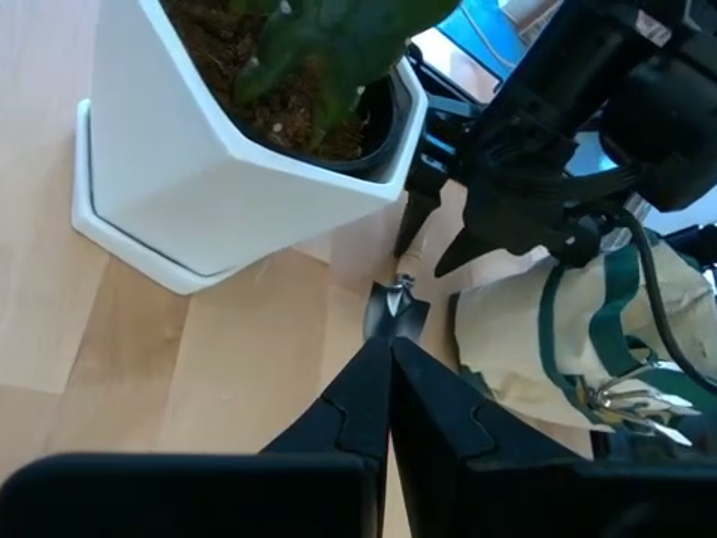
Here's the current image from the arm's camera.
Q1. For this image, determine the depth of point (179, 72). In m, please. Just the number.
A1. 0.150

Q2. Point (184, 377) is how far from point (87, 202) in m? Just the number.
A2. 0.101

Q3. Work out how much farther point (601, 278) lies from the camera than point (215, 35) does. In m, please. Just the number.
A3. 0.137

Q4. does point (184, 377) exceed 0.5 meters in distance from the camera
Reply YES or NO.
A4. NO

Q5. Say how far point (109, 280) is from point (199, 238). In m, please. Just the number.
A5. 0.061

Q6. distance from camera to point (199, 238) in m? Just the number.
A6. 0.227

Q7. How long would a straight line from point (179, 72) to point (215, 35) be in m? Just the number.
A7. 0.039

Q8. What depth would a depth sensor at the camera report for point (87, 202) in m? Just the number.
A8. 0.229

